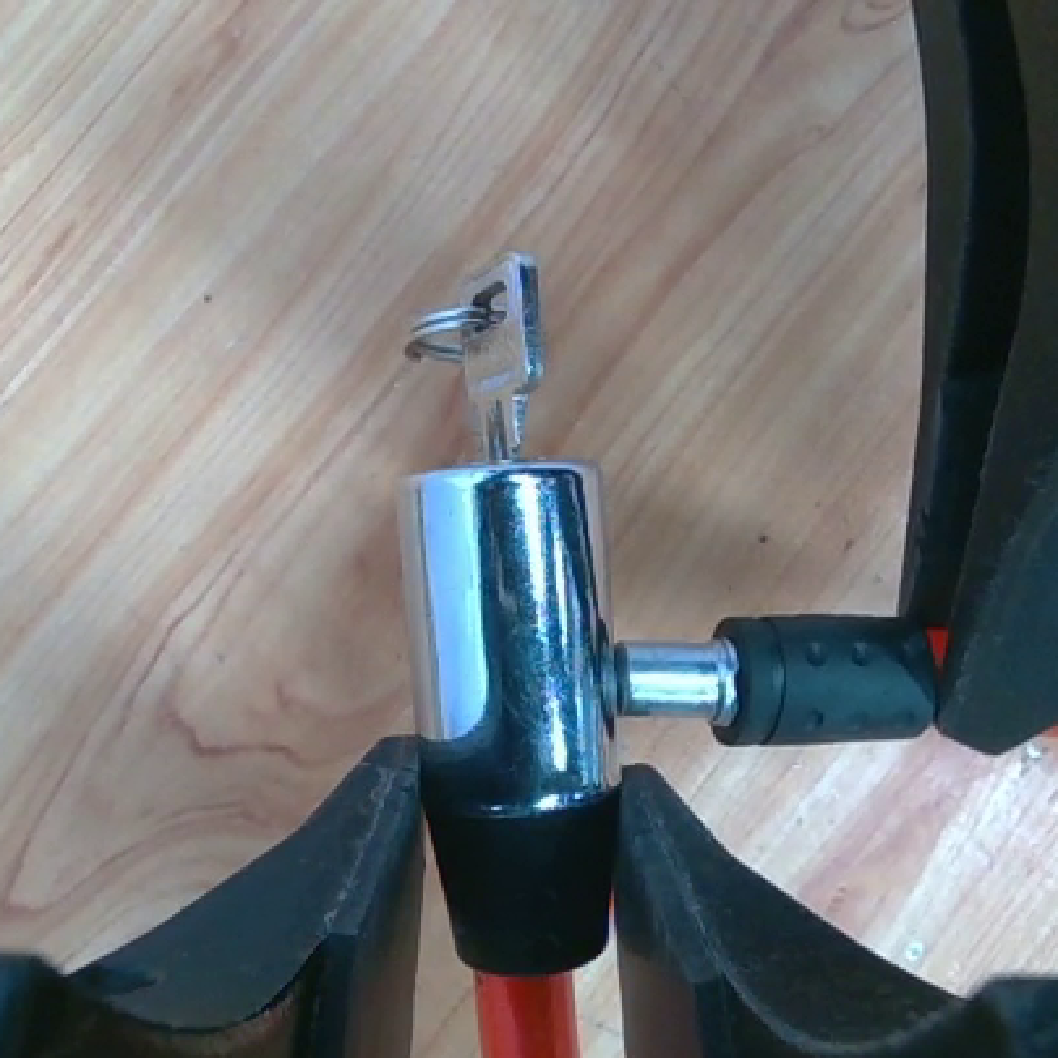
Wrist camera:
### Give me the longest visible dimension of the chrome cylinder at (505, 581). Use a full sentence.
End to end, the chrome cylinder at (505, 581) spans about 4 centimetres.

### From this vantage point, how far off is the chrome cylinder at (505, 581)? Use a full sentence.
From the lens, the chrome cylinder at (505, 581) is about 13 centimetres away.

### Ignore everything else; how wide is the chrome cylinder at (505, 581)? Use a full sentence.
The physical width of the chrome cylinder at (505, 581) comes out to 2 centimetres.

